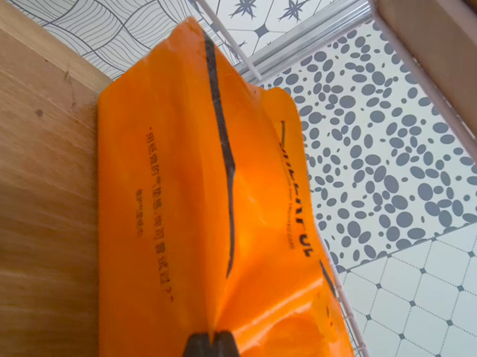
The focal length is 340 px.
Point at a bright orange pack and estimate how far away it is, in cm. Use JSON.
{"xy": [213, 256], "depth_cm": 10.1}
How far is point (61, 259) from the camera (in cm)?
12.3
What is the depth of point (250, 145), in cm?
12.4
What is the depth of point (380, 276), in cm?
45.9
